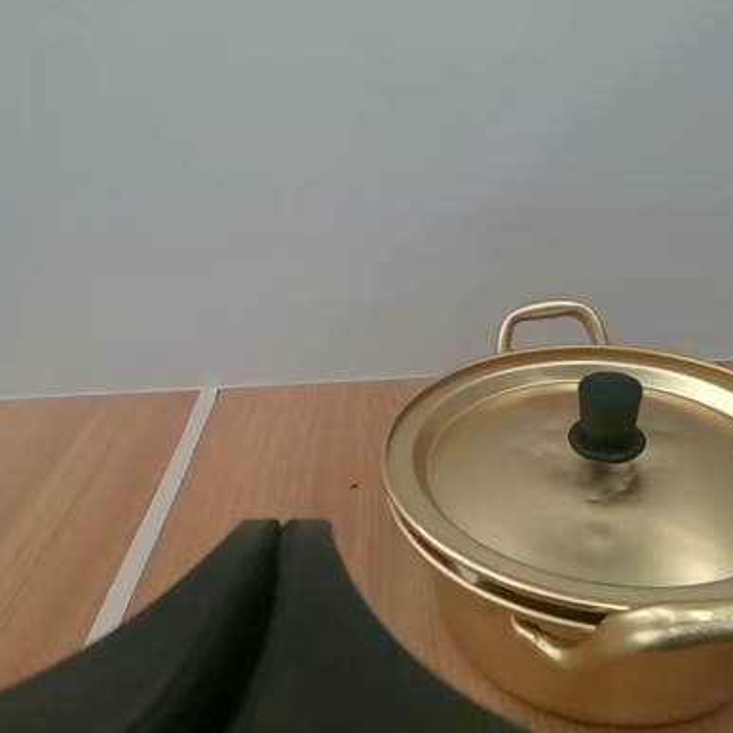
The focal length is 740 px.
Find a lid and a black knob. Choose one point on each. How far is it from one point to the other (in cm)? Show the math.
Lid: at (601, 477), depth ≈ 26.1 cm
Black knob: at (608, 435), depth ≈ 26.8 cm
Gap in the image plane ≈ 1.5 cm
Depth gap = 26.8 - 26.1 = 0.7 cm
Straight-line distance = sqrt(gap in the image plane^2 + depth gap^2) = sqrt(1.5^2 + 0.7^2) = 1.7 cm
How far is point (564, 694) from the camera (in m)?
0.247
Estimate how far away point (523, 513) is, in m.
0.253
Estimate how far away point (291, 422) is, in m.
0.463
